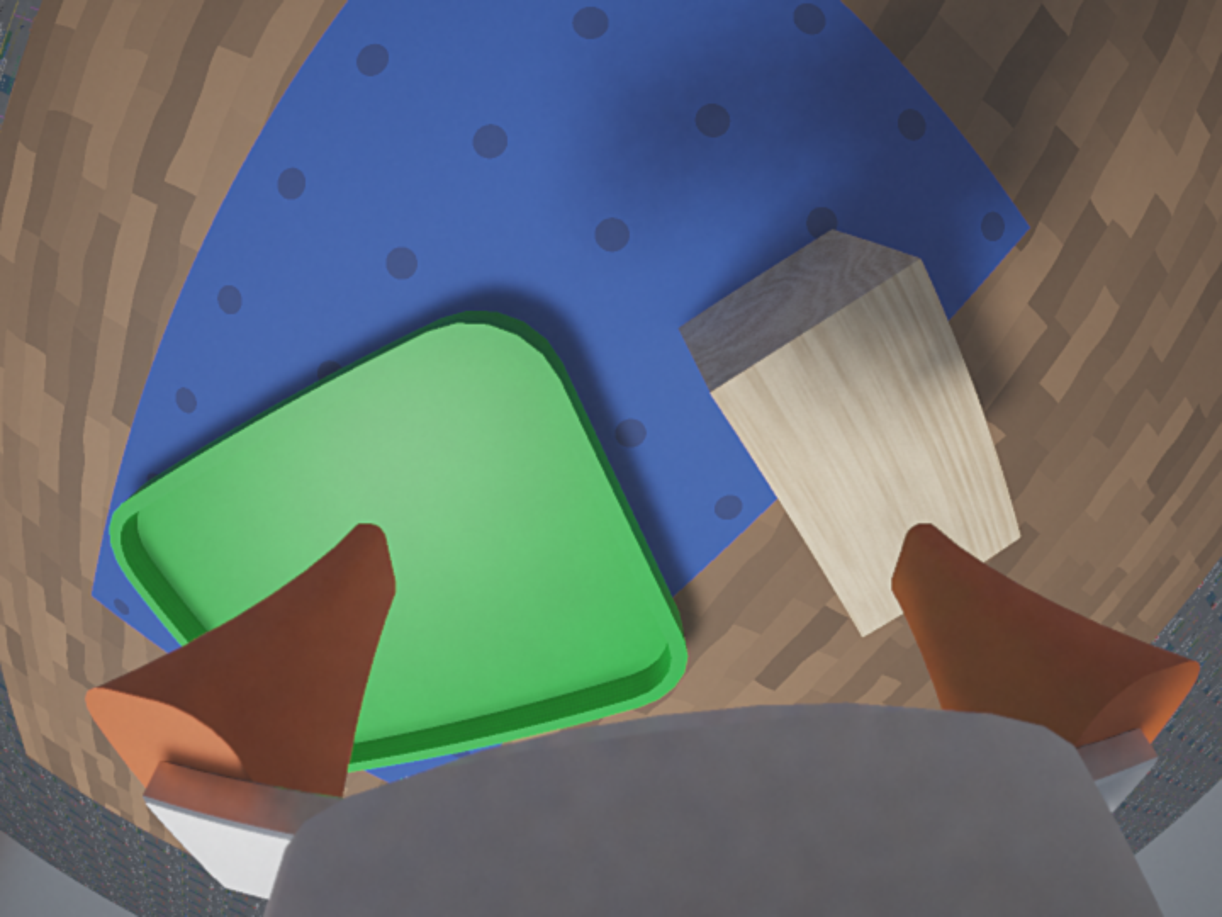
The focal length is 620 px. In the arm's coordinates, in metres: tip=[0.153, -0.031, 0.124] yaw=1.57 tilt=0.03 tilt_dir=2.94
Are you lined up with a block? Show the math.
Block: at (856, 411)
Spot straight below the gripper: (625, 370)
Gap right in the image: about 0.053 m
Gap up in the image: about 0.010 m, after correcting for the viewing angle (in raw pixels, the point is below the landing spot)
Image right, in the arm's axes = (cos(yaw), sin(yaw)) = (cos(1.57), sin(1.57)) = (0.001, 1.000)
Image up, in the arm's axes = (-sin(yaw), cos(yaw)) = (-1.000, 0.001)
Move = gap right * image right + gap up * image up = 0.053 * (0.001, 1.000) + 0.010 * (-1.000, 0.001) = (-0.010, 0.053) m
Goal = tip + move = (0.153, -0.031) + (-0.010, 0.053) = (0.143, 0.022) m
Distance to move = sqrt((-0.010)^2 + 0.053^2) = 0.054 m
Lined up (within 0.02 m)? 0.054 >= 0.02, so no
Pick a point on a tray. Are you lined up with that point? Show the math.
Tray: at (459, 523)
Spot straight below the gripper: (625, 370)
Gap right in the image: about -0.058 m
Gap up in the image: about -0.056 m
Image right, in the arm's axes = (cos(yaw), sin(yaw)) = (cos(1.57), sin(1.57)) = (0.001, 1.000)
Image up, in the arm's axes = (-sin(yaw), cos(yaw)) = (-1.000, 0.001)
Move = gap right * image right + gap up * image up = -0.058 * (0.001, 1.000) + (-0.056) * (-1.000, 0.001) = (0.056, -0.058) m
Goal = tip + move = (0.153, -0.031) + (0.056, -0.058) = (0.209, -0.089) m
Distance to move = sqrt(0.056^2 + (-0.058)^2) = 0.081 m
Lined up (within 0.02 m)? 0.081 >= 0.02, so no
